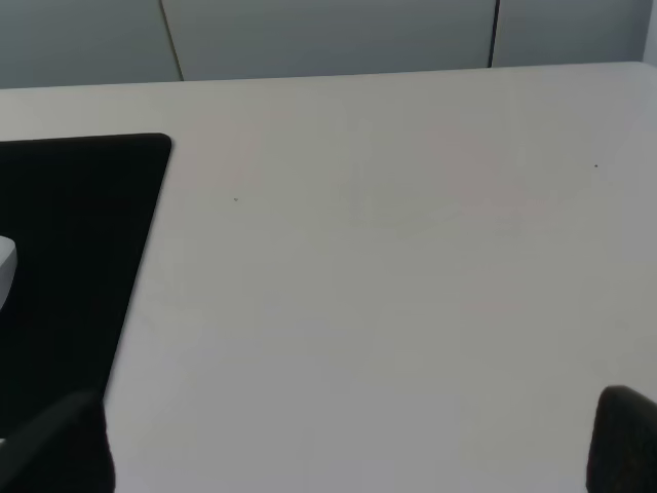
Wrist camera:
Operator: For pixel (398,42) and pixel (208,337), which is farther from the camera?
Robot: pixel (398,42)
Operator: Find the depth of the mouse at (5,269). Measure in inches.
Robot: 18.4
Operator: Between pixel (196,38) and pixel (67,144), which is at greater depth?
Robot: pixel (196,38)
